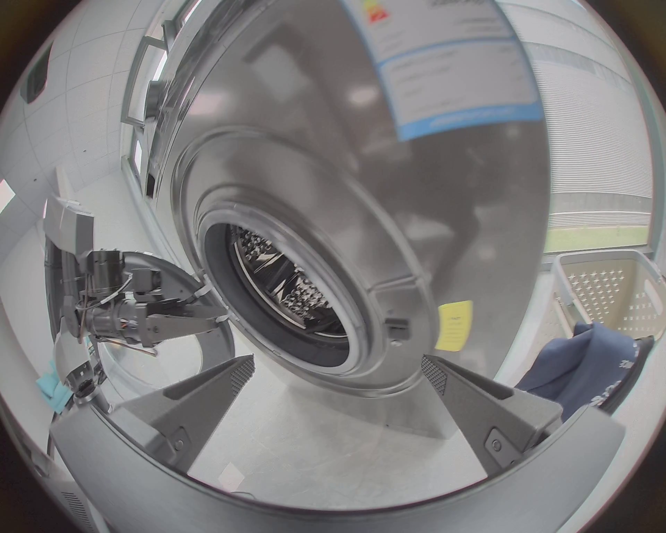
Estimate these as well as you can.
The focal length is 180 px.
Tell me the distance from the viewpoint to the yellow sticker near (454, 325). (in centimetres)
10.7 cm
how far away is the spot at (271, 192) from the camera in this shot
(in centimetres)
12.9 cm
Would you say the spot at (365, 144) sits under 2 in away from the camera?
no
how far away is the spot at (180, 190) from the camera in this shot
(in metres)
0.194 m
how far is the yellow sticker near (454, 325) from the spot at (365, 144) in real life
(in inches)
4.9 in
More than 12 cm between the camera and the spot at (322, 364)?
yes
